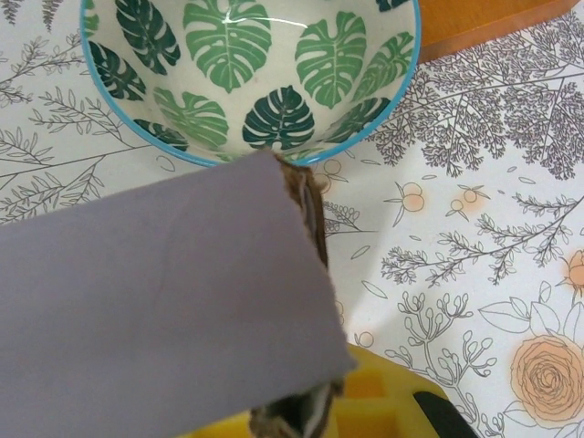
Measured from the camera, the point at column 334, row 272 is 6.6 in away.
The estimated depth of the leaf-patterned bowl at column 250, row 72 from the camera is 6.8 in.
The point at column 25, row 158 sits 6.6 in from the camera.
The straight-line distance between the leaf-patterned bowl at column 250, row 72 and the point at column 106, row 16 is 2.5 in.
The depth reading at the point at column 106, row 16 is 5.1 in.
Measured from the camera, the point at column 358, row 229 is 6.8 in away.
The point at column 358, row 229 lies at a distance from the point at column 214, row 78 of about 3.9 in.
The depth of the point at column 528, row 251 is 7.0 in.
